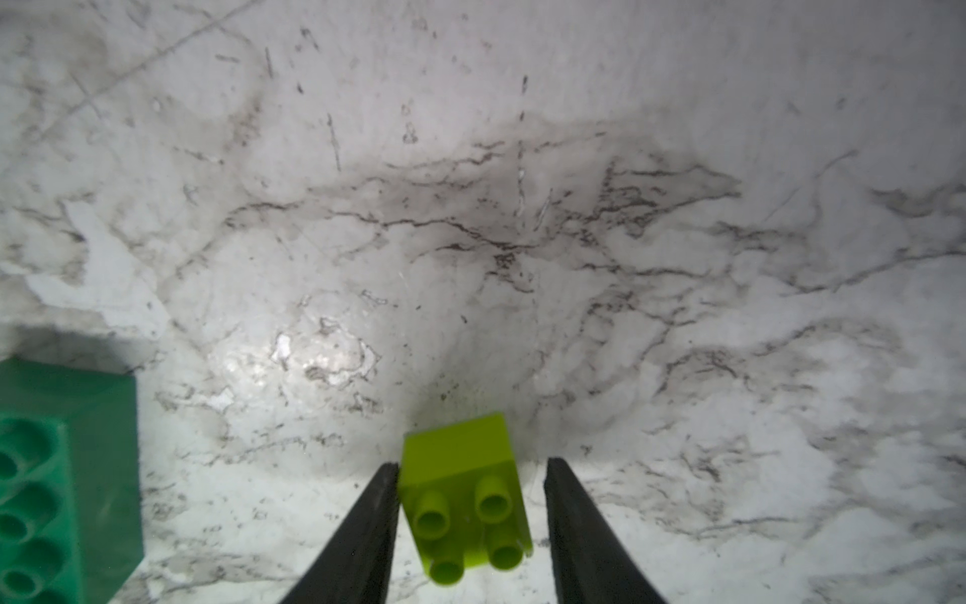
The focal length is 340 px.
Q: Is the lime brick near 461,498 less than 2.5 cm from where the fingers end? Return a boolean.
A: true
